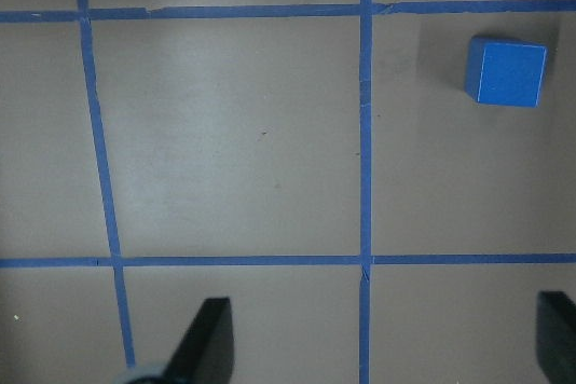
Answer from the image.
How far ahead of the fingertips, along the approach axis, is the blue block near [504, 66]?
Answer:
9.6 in
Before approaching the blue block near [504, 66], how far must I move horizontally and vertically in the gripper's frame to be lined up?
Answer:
4.4 in right / 3.0 in up
